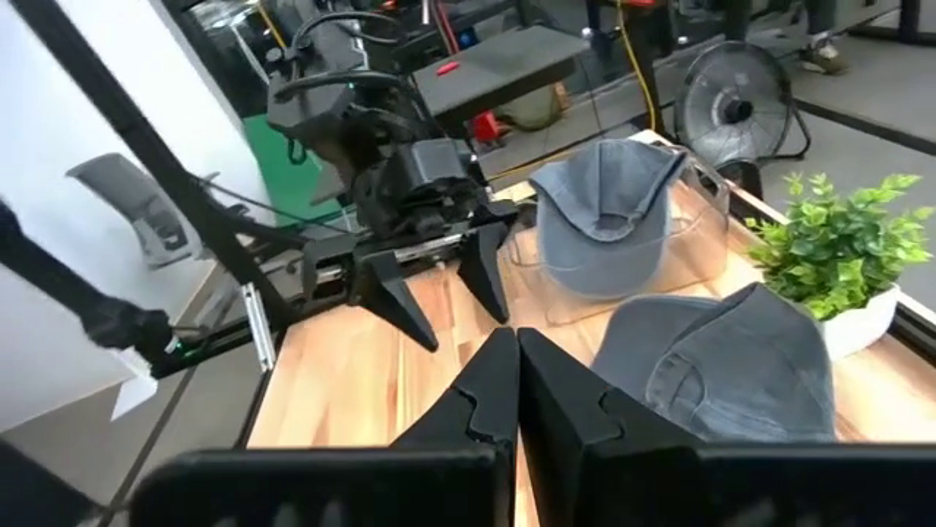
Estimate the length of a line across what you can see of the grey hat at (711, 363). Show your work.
Actual size ≈ 21.1 cm
Edge pixels: (593, 363), (829, 363)
Apparent size = 829 - 593 = 236 px
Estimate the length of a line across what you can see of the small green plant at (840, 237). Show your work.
Actual size ≈ 9.0 cm
Edge pixels: (840, 196), (840, 312)
Apparent size = 312 - 196 = 116 px
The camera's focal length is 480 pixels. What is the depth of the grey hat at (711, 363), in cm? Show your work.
Depth = focal length × actual size / apparent size = 480 × 21.1 / 236 = 42.9 cm
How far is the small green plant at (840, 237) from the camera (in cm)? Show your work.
Depth = focal length × actual size / apparent size = 480 × 9.0 / 116 = 37.2 cm
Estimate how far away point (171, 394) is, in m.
2.578
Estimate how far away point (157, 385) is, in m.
2.722
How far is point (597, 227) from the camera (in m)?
0.628
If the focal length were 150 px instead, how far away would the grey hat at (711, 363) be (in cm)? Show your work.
Depth = focal length × actual size / apparent size = 150 × 21.1 / 236 = 13.4 cm
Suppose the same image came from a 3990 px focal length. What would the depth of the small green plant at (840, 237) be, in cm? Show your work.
Depth = focal length × actual size / apparent size = 3990 × 9.0 / 116 = 309.6 cm
